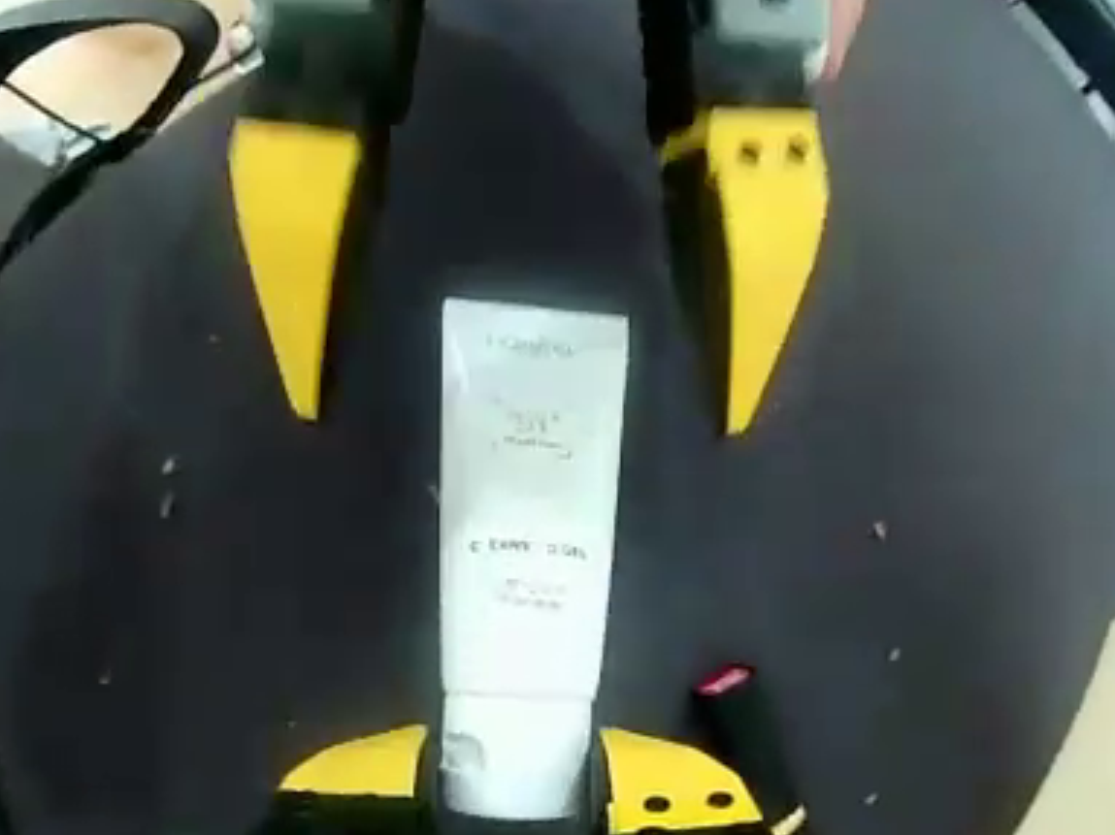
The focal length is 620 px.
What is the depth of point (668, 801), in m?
0.079
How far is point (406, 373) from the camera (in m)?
0.143
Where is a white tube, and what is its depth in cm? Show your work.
Pixel: (534, 379)
Endpoints: (439, 559), (608, 562)
Size in pixels = √((608 − 439)² + (562 − 559)²) = 169 px
Real size ≈ 3.5 cm
Depth = focal length × real size / size in pixels = 620 × 3.5 / 169 = 12.8 cm
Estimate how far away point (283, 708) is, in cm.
12.4
